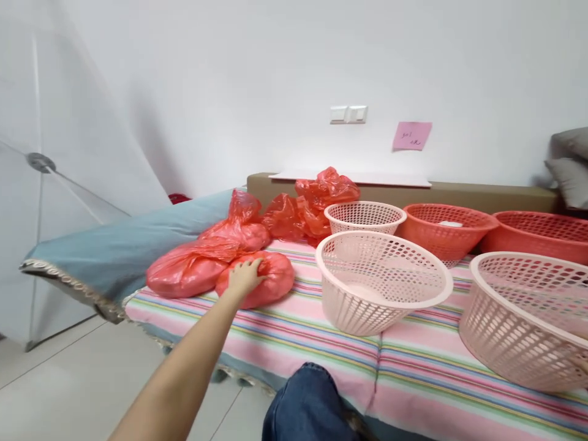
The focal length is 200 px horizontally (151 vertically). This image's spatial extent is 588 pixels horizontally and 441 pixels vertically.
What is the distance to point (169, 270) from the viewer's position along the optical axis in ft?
2.101

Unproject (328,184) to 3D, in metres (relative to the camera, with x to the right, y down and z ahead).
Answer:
(0.141, -0.197, 0.786)

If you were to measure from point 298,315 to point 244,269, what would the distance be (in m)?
0.244

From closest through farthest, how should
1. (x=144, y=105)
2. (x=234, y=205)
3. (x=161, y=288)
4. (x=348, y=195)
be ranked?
(x=161, y=288) < (x=348, y=195) < (x=234, y=205) < (x=144, y=105)

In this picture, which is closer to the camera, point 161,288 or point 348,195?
point 161,288

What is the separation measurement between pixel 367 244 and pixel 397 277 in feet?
0.502

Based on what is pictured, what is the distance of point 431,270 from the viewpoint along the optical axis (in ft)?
1.426

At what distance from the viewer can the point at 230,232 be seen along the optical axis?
85.4cm

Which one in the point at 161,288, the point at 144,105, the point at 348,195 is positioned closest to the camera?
the point at 161,288

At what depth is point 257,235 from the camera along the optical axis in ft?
2.930

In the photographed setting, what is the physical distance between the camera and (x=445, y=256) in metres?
0.649

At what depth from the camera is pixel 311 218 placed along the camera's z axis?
0.675 meters

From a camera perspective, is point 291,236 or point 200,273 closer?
point 200,273

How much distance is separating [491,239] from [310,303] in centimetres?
66.3

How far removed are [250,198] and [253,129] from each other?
26.68 inches

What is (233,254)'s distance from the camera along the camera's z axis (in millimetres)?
701

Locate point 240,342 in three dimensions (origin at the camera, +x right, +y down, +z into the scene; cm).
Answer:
(-13.5, 41.1, 51.7)

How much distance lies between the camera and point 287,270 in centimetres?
61.3

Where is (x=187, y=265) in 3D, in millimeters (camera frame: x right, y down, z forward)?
(-329, 186, 658)

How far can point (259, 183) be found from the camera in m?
1.121

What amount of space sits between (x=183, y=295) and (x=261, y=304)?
256mm

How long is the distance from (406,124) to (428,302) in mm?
939

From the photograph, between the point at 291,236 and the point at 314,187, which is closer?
the point at 314,187
